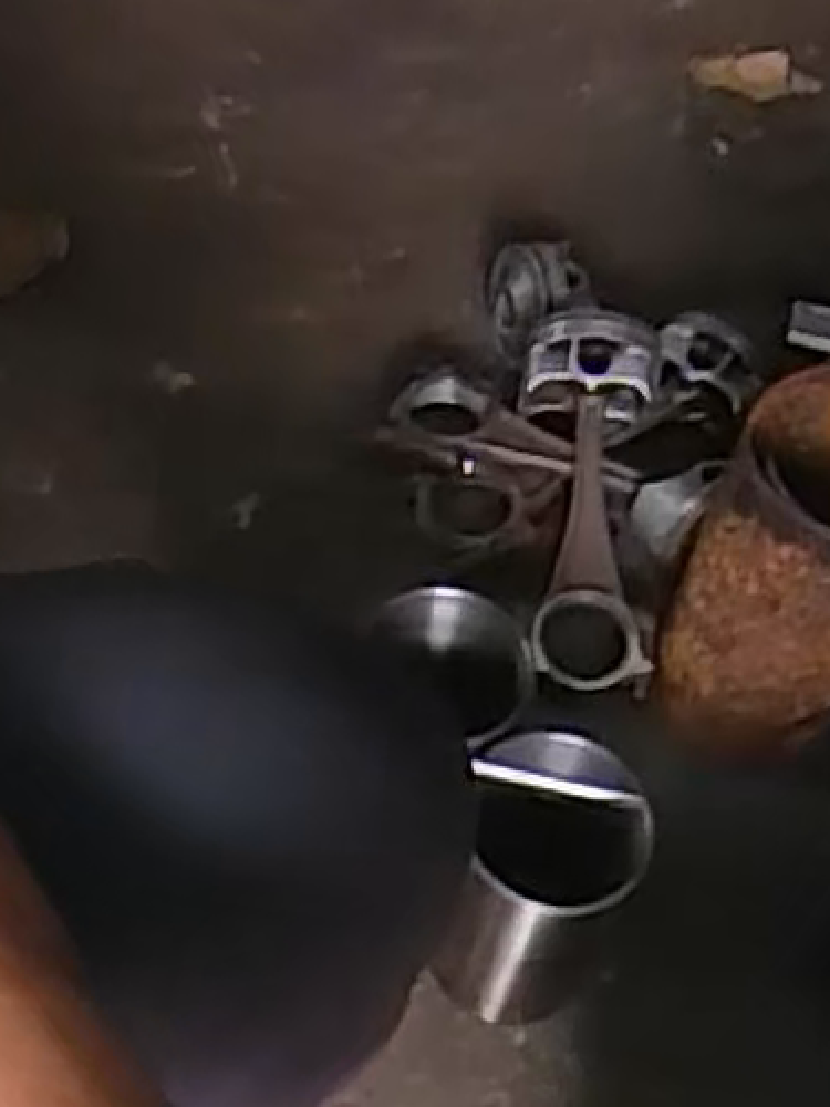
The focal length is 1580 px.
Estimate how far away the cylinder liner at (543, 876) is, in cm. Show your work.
Edges: (572, 731), (515, 1025)
Real size ≈ 12.5 cm
Apparent size = √((572 - 515)² + (1025 - 731)²) = 299 px
Distance = focal length · real size / apparent size = 1580 · 12.5 / 299 = 66.1 cm
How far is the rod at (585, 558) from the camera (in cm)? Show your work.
Edges: (592, 307), (580, 692)
Real size ≈ 20.4 cm
Apparent size = √((592 - 580)² + (692 - 307)²) = 385 px
Distance = focal length · real size / apparent size = 1580 · 20.4 / 385 = 83.7 cm
